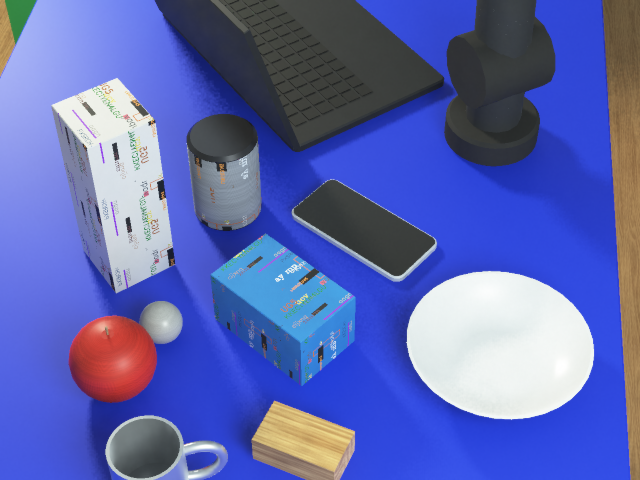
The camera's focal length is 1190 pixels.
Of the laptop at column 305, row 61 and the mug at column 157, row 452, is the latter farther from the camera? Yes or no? no
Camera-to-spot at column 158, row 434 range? 1.05 meters
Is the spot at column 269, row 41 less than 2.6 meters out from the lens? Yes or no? yes
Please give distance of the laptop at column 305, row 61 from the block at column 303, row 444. 0.57 meters
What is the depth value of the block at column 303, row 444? 1.07 meters
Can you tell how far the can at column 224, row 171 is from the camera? 1.22 meters
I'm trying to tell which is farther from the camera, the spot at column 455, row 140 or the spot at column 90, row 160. the spot at column 455, row 140
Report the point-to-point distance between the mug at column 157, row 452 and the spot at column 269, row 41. 0.61 meters
